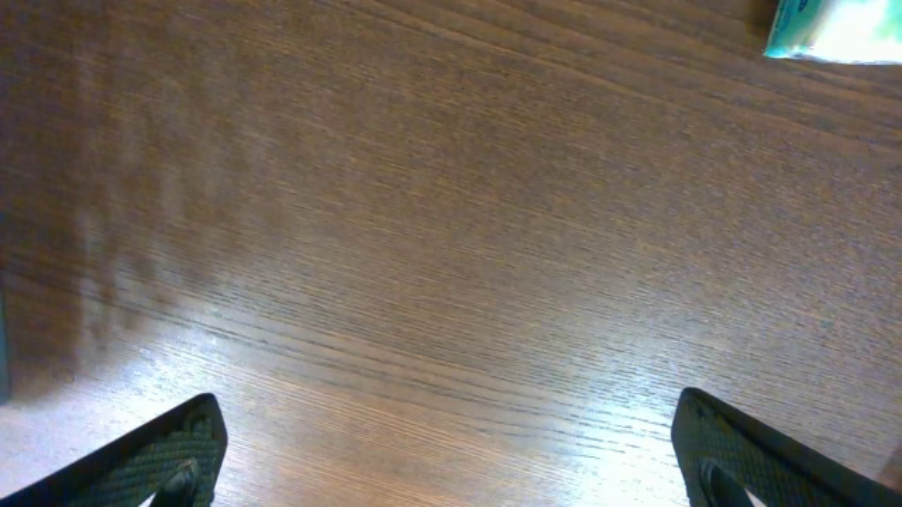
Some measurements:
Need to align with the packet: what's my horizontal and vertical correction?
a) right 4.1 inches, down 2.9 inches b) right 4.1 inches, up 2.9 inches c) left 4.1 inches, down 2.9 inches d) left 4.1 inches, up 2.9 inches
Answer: b
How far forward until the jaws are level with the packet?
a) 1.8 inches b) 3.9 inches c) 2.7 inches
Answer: c
